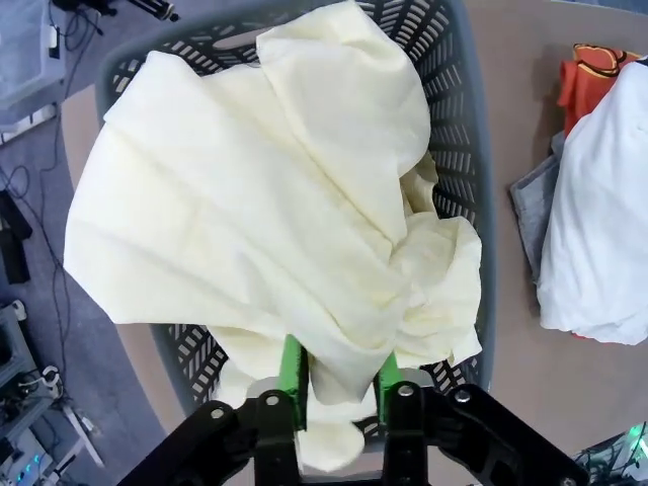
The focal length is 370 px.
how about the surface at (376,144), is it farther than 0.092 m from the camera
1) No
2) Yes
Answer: 2)
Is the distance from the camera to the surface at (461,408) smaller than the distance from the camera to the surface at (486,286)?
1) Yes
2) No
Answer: 1)
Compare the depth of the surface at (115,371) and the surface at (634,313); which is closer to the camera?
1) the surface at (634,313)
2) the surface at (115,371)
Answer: 1)
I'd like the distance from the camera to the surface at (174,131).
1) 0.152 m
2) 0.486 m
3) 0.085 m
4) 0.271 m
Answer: 1)
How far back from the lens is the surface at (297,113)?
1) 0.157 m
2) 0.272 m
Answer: 1)
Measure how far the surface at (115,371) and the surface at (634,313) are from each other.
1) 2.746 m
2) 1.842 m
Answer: 2)
